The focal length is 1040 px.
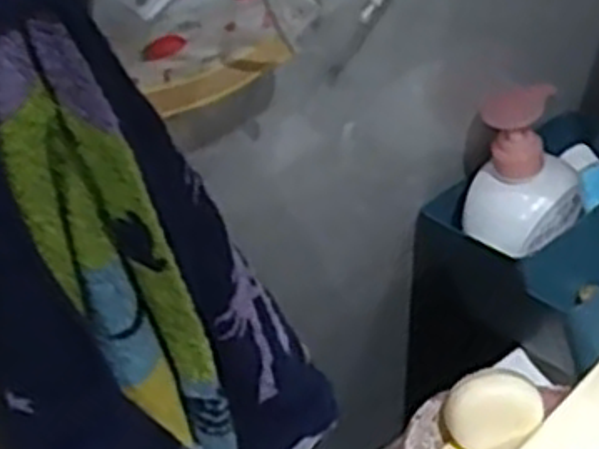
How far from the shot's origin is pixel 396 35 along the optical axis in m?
0.574

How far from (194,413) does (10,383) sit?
0.095 m

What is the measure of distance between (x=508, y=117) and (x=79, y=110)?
395mm

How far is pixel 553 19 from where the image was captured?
2.218 ft

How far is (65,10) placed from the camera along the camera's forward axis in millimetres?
355

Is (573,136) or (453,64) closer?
(453,64)

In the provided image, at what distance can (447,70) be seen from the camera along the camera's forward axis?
25.44 inches

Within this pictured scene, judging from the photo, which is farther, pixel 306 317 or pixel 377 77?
pixel 306 317

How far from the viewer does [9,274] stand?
1.460ft

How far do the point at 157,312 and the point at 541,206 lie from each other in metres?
0.335

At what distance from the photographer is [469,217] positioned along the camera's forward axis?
741 millimetres

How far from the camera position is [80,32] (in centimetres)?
36.5

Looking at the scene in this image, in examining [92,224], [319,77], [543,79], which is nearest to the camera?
[92,224]

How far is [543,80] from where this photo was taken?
72.3 cm

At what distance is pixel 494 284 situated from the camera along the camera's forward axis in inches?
34.97

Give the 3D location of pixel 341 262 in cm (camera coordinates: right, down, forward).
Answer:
(3.1, 2.8, 75.8)

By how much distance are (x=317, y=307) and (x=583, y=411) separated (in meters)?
0.228

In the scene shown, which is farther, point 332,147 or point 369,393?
point 369,393

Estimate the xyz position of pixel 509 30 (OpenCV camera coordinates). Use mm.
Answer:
(136, -125, 656)

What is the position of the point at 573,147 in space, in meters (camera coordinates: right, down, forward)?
(0.216, -0.060, 0.802)

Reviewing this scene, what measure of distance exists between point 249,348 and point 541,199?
261mm

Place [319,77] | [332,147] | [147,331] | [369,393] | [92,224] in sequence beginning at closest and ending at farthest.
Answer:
[92,224] < [147,331] < [319,77] < [332,147] < [369,393]

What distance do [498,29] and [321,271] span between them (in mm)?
218
